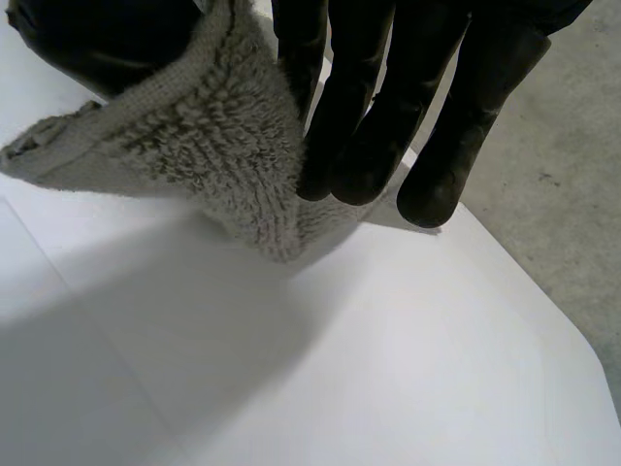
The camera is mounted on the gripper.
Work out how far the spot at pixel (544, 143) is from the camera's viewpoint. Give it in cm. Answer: 51.2
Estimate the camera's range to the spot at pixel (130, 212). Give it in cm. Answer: 17.2
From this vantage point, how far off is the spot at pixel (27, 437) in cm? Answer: 10.8
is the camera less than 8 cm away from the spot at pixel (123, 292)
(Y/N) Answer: N
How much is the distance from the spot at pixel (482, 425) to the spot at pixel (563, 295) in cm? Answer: 40.3
